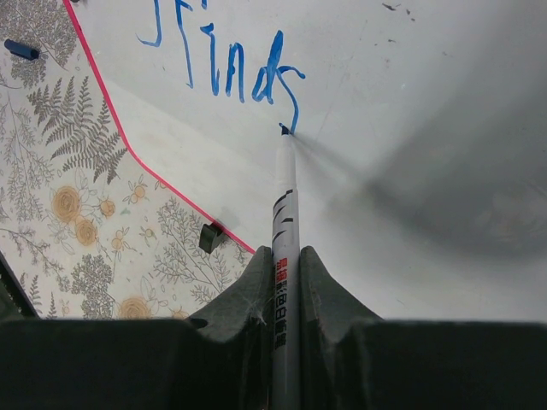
1. How far into the scene is the spot at [4, 26], counting from the camera in m?
Roughly 0.449 m.
2. Report the depth value at the spot at [480, 381]. (in m)
Roughly 0.029 m.
3. is the spot at [31, 93] closer than 0.8 m to the camera
Reply YES or NO.
YES.
4. How far back from the spot at [443, 178] is the spot at [107, 95] along the optical axis in m?
Roughly 0.157 m.
5. Tell me the distance from the viewpoint to the spot at [292, 324]. (in m)
Roughly 0.100 m.
